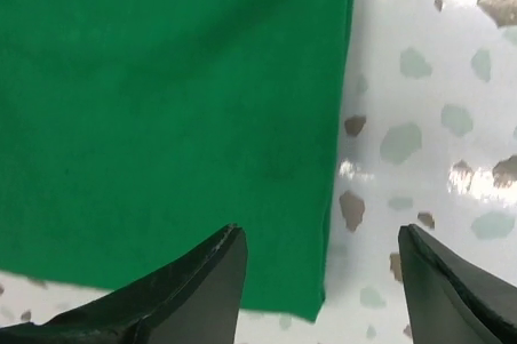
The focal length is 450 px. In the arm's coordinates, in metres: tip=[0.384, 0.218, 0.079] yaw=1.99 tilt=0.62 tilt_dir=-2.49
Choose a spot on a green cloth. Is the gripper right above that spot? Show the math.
Green cloth: at (149, 45)
Spot straight below the gripper: (345, 177)
Gap right in the picture: about -0.084 m
Gap up in the picture: about 0.062 m
Picture right, in the arm's axes = (cos(yaw), sin(yaw)) = (cos(1.99), sin(1.99)) = (-0.407, 0.913)
Picture up, in the arm's axes = (-sin(yaw), cos(yaw)) = (-0.913, -0.407)
Move = gap right * picture right + gap up * picture up = -0.084 * (-0.407, 0.913) + 0.062 * (-0.913, -0.407) = (-0.022, -0.102) m
Goal = tip + move = (0.384, 0.218) + (-0.022, -0.102) = (0.362, 0.116) m
Distance to move = sqrt((-0.022)^2 + (-0.102)^2) = 0.104 m
Lined up (within 0.02 m)? 0.104 >= 0.02, so no
